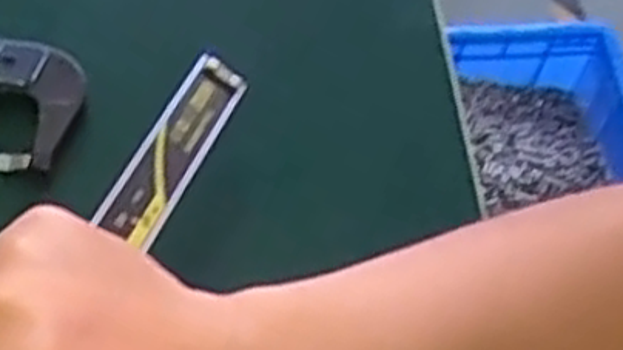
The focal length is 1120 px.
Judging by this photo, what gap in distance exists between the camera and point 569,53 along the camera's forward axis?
117.2 cm

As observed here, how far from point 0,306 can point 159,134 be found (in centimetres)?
10.9

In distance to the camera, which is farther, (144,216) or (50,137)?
(50,137)

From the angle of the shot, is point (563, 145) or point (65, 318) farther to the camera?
point (563, 145)

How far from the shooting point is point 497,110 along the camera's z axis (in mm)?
1181

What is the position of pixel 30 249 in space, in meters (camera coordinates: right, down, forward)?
(-0.059, 0.015, 0.228)

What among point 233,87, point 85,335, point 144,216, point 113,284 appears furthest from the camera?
point 233,87

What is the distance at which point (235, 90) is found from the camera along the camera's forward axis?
33.6 centimetres

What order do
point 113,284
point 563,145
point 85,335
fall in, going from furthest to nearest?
point 563,145
point 113,284
point 85,335

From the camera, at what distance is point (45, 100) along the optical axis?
0.386 meters

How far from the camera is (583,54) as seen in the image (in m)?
1.167

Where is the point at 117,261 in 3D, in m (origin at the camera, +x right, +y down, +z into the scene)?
(-0.044, 0.020, 0.250)

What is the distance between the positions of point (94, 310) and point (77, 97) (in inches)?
7.01

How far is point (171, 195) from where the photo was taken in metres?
0.304

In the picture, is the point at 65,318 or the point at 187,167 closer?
the point at 65,318

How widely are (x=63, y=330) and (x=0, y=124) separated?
182 mm

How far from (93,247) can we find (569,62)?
99.3 cm

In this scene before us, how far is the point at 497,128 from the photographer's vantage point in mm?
1159

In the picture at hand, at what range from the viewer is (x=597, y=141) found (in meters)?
1.159

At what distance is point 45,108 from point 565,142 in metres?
0.845

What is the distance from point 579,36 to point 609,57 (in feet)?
0.120

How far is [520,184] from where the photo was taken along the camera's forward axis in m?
1.116

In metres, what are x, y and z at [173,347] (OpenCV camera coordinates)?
(-0.030, 0.037, 0.237)
